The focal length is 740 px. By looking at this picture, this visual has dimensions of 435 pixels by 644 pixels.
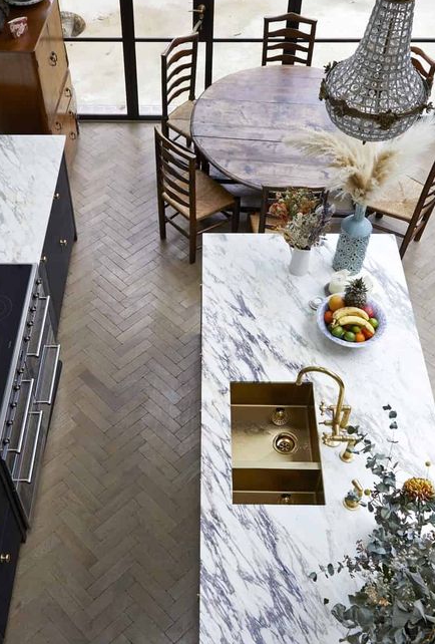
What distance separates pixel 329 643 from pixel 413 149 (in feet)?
7.34

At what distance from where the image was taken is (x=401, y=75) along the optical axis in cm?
221

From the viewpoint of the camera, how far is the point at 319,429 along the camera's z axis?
132 inches

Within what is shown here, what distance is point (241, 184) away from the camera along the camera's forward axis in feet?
15.7

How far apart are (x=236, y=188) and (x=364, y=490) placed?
283 centimetres

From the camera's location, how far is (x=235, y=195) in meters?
5.17

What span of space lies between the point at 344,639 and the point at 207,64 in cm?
484

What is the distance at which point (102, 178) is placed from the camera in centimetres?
578

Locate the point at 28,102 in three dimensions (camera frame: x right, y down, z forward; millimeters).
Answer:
(-1274, -1477, 4906)

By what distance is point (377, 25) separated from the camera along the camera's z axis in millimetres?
2139

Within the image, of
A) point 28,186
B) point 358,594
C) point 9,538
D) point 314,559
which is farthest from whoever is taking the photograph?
point 28,186

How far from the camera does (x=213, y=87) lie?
533 cm

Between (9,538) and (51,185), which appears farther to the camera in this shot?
(51,185)

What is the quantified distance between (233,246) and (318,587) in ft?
6.17

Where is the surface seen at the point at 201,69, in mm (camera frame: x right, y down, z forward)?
(-130, -2115, 6133)

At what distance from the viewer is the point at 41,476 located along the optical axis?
4.14m

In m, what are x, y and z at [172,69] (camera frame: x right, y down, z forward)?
(-0.36, -2.02, 5.85)

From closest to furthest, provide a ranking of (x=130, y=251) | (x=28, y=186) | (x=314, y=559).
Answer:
(x=314, y=559) → (x=28, y=186) → (x=130, y=251)

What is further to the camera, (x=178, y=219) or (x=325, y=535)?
(x=178, y=219)

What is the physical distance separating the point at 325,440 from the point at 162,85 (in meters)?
3.24

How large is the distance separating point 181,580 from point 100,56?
13.9ft

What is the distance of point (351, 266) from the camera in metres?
3.91
